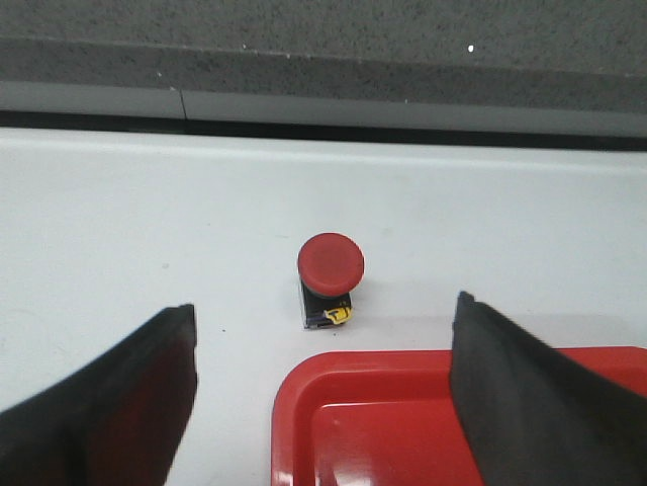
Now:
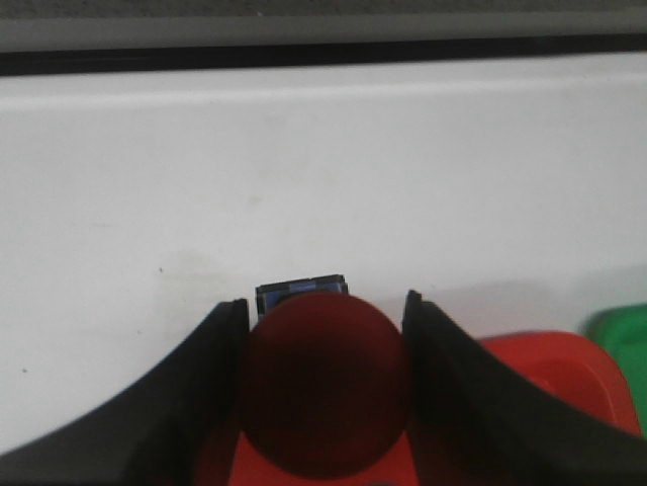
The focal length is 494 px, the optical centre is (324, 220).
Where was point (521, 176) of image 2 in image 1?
[596, 235]
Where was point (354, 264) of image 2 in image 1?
[463, 286]
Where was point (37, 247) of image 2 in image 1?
[237, 247]
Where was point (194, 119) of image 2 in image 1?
[346, 174]
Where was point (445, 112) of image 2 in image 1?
[532, 184]
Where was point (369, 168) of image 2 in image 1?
[474, 218]
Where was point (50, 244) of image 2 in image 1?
[245, 246]
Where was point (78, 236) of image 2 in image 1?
[264, 243]
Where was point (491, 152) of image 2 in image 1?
[571, 215]
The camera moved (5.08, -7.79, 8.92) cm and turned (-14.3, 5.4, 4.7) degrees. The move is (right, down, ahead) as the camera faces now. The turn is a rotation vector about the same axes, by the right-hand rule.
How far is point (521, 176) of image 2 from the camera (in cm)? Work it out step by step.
Same point in image 1: (596, 235)
Lens distortion: small
Corrected for the turn = (596, 235) rotated by (14.3, -5.4, -4.7) degrees = (540, 92)
Disparity in y = 92 - 176 = -84 px
Pixels from centre = 92 - 220 = -128 px
Depth = (focal length · move down - pixels from centre · move ahead) / disparity = (494 · (-7.79) - (-128) · 8.92) / (-84) = (-3848.26 - (-1141.76)) / (-84) = -2706.5 / (-84) = 32.2 cm
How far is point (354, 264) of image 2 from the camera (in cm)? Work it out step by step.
Same point in image 1: (463, 286)
Lens distortion: small
Corrected for the turn = (463, 286) rotated by (14.3, -5.4, -4.7) degrees = (414, 152)
Disparity in y = 152 - 264 = -112 px
Pixels from centre = 152 - 220 = -68 px
Depth = (focal length · move down - pixels from centre · move ahead) / disparity = (494 · (-7.79) - (-68) · 8.92) / (-112) = (-3848.26 - (-606.56)) / (-112) = -3241.7 / (-112) = 28.9 cm
